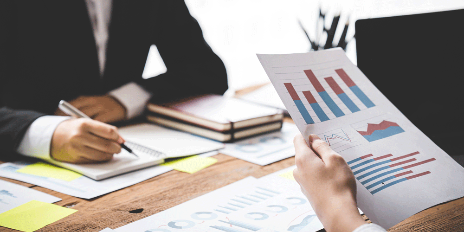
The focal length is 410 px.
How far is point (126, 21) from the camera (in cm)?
93.1
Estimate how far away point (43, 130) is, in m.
0.616
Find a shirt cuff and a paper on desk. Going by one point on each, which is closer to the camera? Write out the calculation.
Shirt cuff: pixel (40, 137), depth ≈ 60.7 cm
Paper on desk: pixel (265, 146), depth ≈ 67.6 cm
Comparison: 60.7 < 67.6
Closer: shirt cuff
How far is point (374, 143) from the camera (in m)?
0.469
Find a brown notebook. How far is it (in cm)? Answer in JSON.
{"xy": [216, 117], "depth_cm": 70.7}
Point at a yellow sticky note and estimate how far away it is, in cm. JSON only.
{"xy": [49, 171], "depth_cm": 57.6}
